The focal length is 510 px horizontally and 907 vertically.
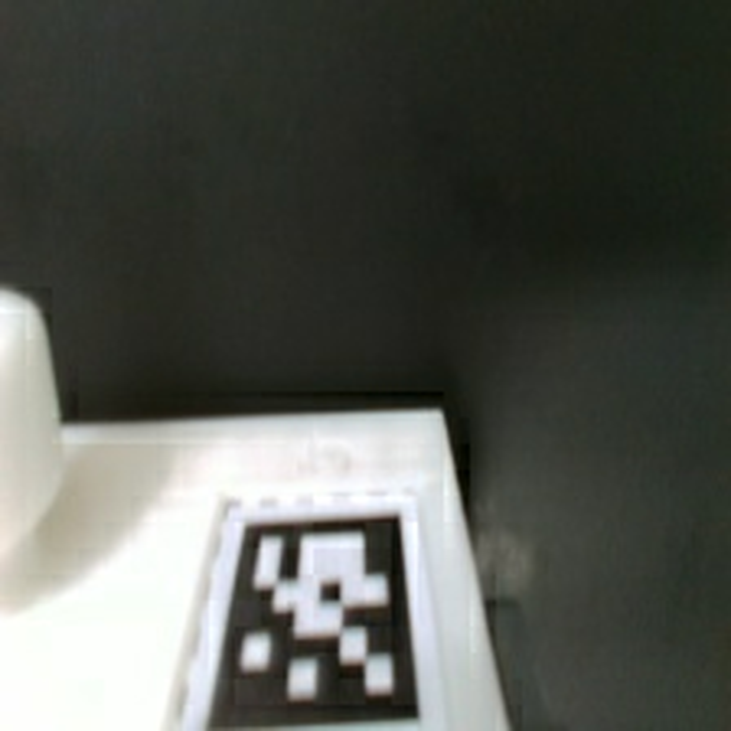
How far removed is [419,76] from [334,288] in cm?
2.2

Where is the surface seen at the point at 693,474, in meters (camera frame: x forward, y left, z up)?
(0.093, -0.058, -0.012)

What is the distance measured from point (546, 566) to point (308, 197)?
2.27 inches

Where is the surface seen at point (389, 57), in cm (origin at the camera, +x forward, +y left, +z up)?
(7.5, -0.3, 2.5)

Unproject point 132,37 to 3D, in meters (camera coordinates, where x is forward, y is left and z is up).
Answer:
(0.073, 0.033, 0.025)

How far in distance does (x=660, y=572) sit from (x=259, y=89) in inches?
3.41

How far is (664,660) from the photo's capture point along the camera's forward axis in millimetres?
102

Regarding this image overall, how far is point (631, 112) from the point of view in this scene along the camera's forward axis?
79mm

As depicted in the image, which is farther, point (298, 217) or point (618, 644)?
point (618, 644)

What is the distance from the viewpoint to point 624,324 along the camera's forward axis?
8.6cm

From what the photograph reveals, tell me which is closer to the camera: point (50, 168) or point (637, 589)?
point (50, 168)

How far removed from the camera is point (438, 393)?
0.285 feet

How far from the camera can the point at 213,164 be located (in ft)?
0.25

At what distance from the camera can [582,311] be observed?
0.280 feet

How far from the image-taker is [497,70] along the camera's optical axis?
0.251ft

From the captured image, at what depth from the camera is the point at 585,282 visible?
0.08 metres

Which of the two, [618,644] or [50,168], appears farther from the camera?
[618,644]

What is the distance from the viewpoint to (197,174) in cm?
7.7

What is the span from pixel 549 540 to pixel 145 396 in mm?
72

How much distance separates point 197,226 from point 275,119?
15 millimetres

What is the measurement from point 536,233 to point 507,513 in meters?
0.03
